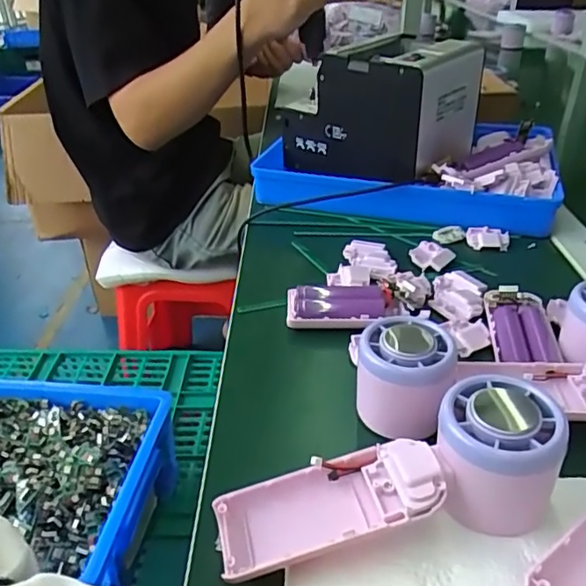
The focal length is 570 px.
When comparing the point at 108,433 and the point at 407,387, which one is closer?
the point at 407,387

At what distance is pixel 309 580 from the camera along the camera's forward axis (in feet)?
0.836

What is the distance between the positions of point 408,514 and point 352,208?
0.375 metres

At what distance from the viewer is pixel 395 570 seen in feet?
0.846

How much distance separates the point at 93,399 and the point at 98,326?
3.307 ft

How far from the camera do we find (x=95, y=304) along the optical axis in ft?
5.553

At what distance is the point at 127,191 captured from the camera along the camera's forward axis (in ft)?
2.994

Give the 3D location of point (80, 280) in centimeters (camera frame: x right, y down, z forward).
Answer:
(-66.0, -3.8, 176.3)

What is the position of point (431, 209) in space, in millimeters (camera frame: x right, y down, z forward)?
(138, -83, 562)

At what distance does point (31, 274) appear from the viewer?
6.240 ft

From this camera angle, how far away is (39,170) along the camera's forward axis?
129.0cm

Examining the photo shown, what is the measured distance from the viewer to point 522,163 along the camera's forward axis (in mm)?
567

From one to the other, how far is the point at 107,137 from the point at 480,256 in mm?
604

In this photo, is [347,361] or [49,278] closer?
[347,361]

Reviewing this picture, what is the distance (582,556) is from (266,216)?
1.362ft

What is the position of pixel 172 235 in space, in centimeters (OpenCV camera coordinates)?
(-20.2, -9.6, 95.1)

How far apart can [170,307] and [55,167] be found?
443mm

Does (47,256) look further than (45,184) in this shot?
Yes

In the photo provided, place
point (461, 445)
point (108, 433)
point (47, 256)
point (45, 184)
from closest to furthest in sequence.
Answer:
1. point (461, 445)
2. point (108, 433)
3. point (45, 184)
4. point (47, 256)

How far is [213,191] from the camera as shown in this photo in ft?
3.097

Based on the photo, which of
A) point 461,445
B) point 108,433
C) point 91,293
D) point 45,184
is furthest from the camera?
point 91,293

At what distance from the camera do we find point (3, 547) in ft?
0.845

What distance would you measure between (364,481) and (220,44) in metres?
0.575
